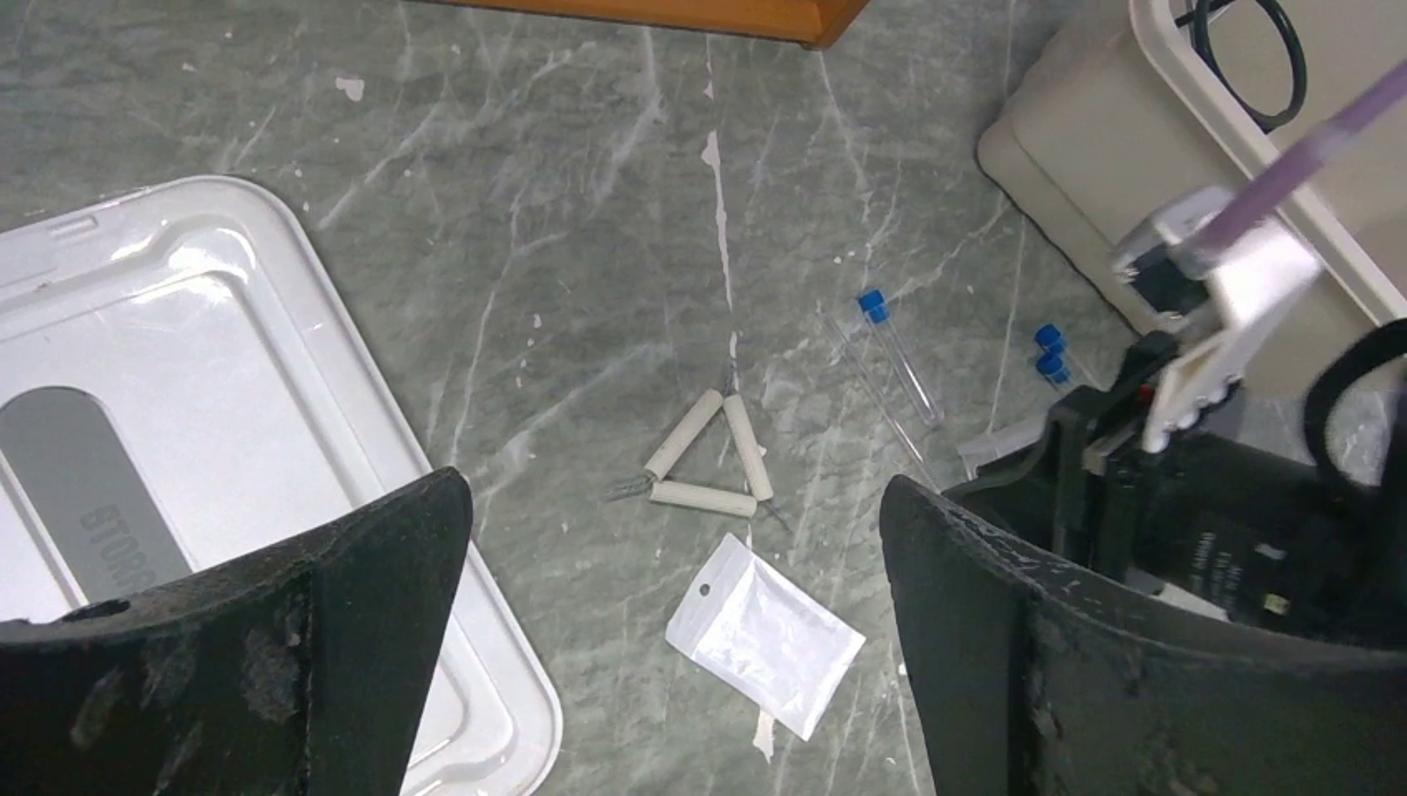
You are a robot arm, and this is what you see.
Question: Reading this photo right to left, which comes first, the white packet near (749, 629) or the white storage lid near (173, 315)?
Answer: the white packet

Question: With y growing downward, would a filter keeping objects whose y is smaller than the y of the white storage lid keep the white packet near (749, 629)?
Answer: no

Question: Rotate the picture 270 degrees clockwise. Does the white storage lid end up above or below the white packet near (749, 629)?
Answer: below

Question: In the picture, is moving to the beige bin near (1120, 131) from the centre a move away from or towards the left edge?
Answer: away from

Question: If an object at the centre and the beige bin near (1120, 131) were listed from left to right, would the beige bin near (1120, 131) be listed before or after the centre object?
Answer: after

